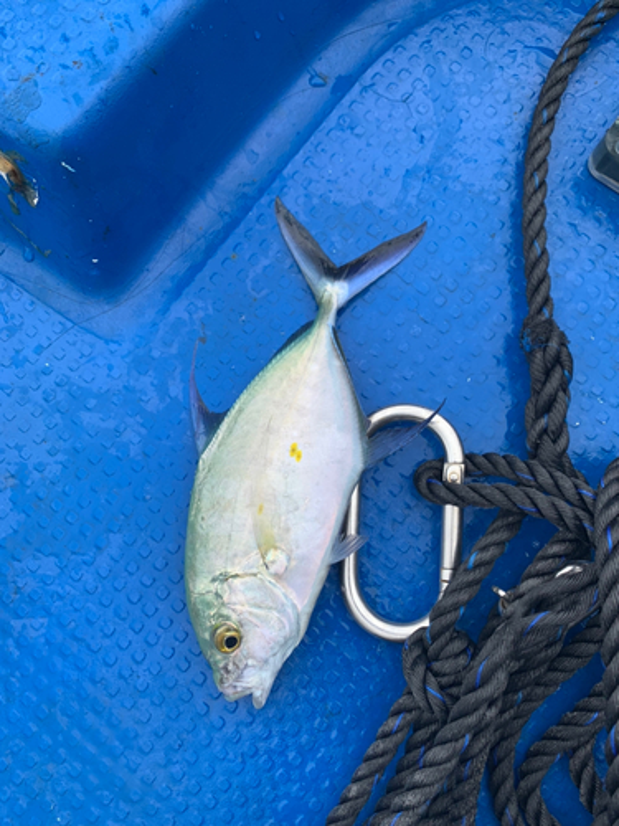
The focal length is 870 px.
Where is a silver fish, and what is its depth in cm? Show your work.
Location: (279, 483)
Opposite edges: (225, 696), (344, 265)
Size in pixels = √((344 − 225)² + (696 − 265)²) = 447 px
Physical size ≈ 19.2 cm
Depth = focal length × physical size ÷ size in pixels = 870 × 19.2 ÷ 447 = 37.4 cm
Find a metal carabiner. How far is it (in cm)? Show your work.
Location: (448, 526)
Opposite edges: (378, 636), (436, 415)
Size in pixels = √((436 − 378)² + (636 − 415)²) = 228 px
Physical size ≈ 10.1 cm
Depth = focal length × physical size ÷ size in pixels = 870 × 10.1 ÷ 228 = 38.5 cm
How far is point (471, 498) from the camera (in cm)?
37.3
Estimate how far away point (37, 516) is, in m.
0.42
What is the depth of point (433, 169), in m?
0.44
